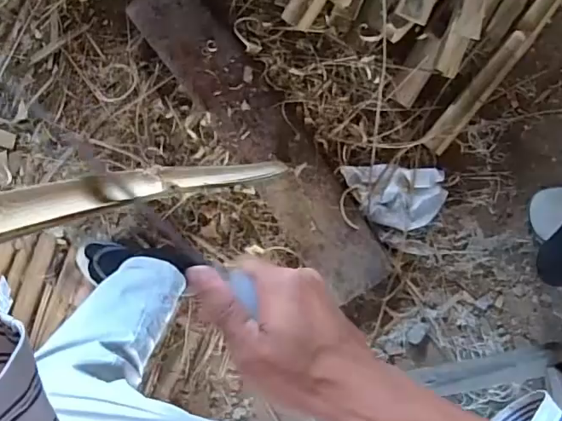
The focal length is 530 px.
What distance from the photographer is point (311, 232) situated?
2.704 ft

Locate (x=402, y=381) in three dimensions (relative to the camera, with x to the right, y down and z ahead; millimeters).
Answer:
(73, 98, 294)

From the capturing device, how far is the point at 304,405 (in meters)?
0.285

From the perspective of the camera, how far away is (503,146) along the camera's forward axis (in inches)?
29.63

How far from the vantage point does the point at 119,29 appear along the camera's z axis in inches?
38.74

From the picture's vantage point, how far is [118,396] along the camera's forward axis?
0.493 meters

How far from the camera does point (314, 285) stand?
0.313 metres

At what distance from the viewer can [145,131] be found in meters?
0.936

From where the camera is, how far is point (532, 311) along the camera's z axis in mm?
747

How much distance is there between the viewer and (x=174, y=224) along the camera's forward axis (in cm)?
93.7
